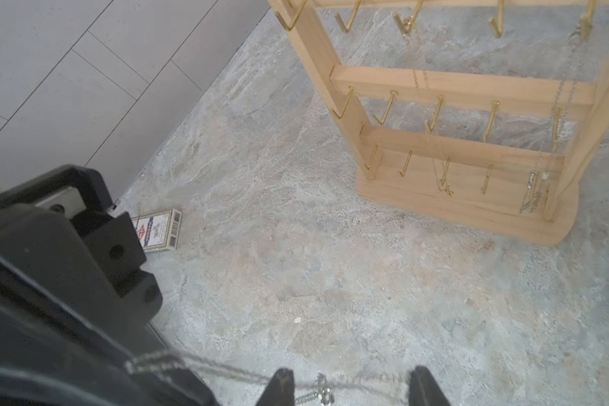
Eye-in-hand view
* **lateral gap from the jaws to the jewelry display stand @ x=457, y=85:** 8.0 centimeters to the right
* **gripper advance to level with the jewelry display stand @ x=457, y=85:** 20.3 centimeters
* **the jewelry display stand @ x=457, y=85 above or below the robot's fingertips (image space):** above
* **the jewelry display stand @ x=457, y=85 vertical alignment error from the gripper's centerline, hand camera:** 3.6 centimeters up
